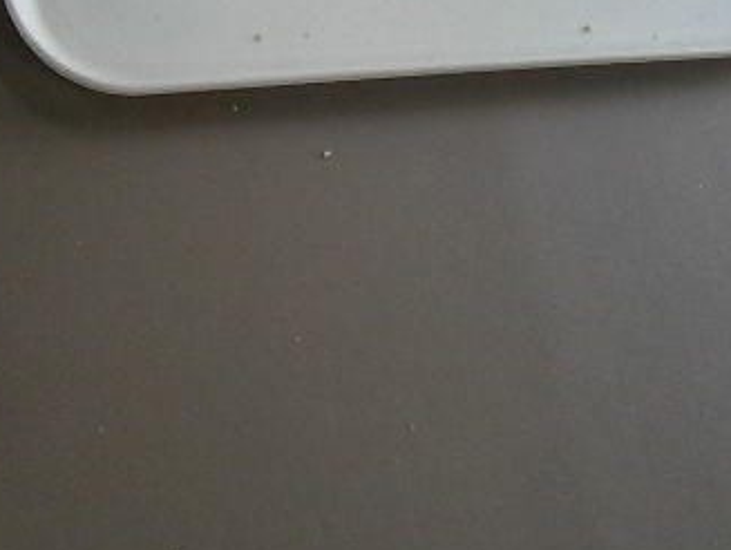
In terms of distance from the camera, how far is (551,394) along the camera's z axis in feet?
1.117

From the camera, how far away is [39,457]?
28.6cm

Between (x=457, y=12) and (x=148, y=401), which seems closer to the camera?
(x=148, y=401)

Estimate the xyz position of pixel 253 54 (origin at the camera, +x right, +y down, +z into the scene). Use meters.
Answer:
(-0.035, -0.069, 0.323)

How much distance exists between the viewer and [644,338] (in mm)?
355

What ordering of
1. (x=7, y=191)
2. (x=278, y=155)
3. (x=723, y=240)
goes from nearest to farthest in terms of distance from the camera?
(x=7, y=191)
(x=278, y=155)
(x=723, y=240)

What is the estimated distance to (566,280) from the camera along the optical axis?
0.349 m

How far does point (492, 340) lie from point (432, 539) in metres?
0.065

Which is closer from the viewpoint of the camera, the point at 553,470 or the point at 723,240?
the point at 553,470

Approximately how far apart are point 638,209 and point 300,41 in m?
0.132

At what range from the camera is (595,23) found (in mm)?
368

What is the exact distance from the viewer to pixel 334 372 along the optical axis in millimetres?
317

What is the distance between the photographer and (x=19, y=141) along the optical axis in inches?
11.69

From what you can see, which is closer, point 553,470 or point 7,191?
point 7,191

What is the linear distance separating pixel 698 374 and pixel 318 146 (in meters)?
0.153

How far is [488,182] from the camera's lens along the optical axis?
345 millimetres

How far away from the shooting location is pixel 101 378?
29.5 centimetres

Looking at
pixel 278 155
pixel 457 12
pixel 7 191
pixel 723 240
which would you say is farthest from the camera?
pixel 723 240

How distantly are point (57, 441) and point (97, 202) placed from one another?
0.068 meters

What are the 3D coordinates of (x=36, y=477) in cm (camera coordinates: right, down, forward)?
(-8.9, 5.5, 28.5)

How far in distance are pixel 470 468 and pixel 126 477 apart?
105mm

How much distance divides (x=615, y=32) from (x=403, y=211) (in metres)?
0.109

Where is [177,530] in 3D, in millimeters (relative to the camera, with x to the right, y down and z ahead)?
(-52, 71, 295)
